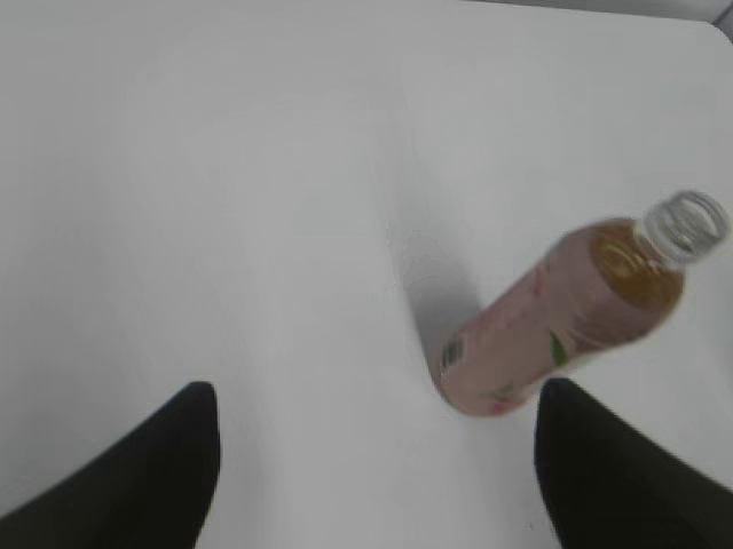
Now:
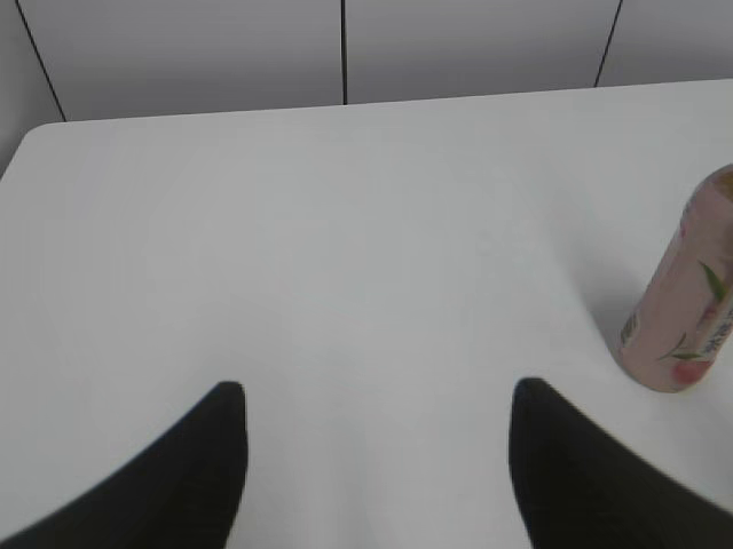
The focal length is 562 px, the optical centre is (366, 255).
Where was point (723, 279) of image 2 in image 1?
[570, 354]
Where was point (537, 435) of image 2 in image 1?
on the gripper
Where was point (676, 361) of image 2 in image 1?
[496, 403]
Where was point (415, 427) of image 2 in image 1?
hidden
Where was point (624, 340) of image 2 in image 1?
[446, 364]
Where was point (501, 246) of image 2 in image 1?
[324, 215]
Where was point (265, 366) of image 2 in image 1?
out of view
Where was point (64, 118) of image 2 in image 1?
out of view
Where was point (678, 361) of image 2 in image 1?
[498, 403]
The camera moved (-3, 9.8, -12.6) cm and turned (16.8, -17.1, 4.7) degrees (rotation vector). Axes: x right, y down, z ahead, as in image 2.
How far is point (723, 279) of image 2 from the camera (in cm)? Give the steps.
Match in image 1: (570, 354)
Lens distortion: small
Without the rotation = (570, 354) rotated by (-16.8, 17.1, -4.7) degrees = (849, 547)
Disparity in y = 547 − 279 = 268 px
Pixels from centre = 547 − 255 = 292 px
Depth = (focal length × move down − pixels from centre × move ahead) ÷ disparity = (562 × 9.8 − 292 × (-12.6)) ÷ 268 = (5507.6 − (-3679.2)) ÷ 268 = 9186.8 ÷ 268 = 34.3 cm
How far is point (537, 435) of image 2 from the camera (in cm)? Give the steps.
Match in image 1: it moves with the camera, so can't triangulate
Depth ≈ 10.3 cm
